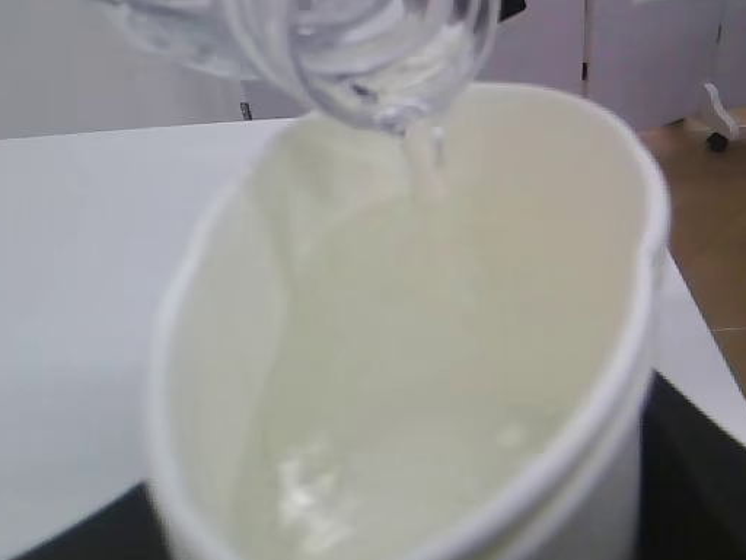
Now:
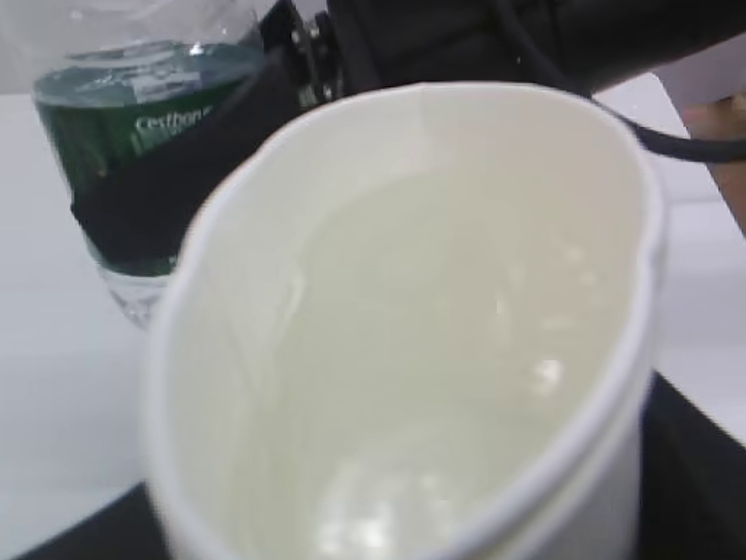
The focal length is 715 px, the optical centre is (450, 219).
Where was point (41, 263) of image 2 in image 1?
out of view
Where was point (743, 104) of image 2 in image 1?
[695, 125]
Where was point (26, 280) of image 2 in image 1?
out of view
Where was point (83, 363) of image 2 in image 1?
[8, 427]
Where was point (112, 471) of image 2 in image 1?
[35, 541]
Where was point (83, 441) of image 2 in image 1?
[6, 509]
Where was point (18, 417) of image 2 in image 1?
out of view
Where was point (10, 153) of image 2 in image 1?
out of view
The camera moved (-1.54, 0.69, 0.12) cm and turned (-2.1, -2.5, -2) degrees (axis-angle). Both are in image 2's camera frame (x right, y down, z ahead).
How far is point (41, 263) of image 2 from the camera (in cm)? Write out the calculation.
In image 1: out of view, so can't triangulate
Depth ≈ 36.5 cm
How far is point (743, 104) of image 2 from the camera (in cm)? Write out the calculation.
In image 1: (695, 125)
Lens distortion: small
Without the rotation = (695, 125) rotated by (2.1, 2.5, 2) degrees = (736, 106)
Disparity in x = 736 - 743 = -7 px, too small to triangulate
Depth ≈ 184.6 cm
